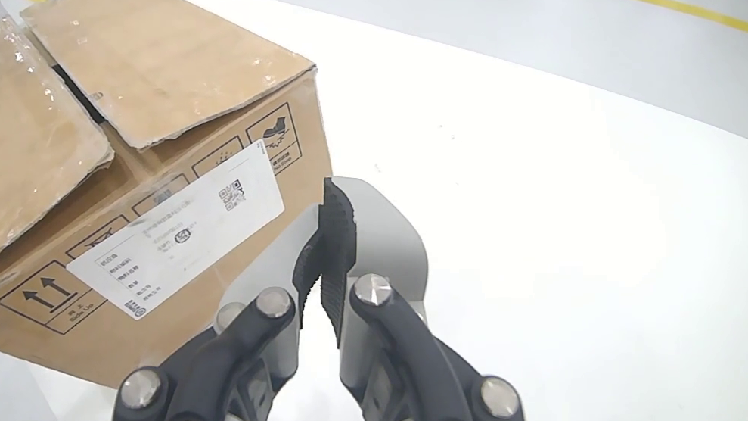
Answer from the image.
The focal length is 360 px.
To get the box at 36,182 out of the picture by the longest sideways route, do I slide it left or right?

right

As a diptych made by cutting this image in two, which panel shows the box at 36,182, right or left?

left

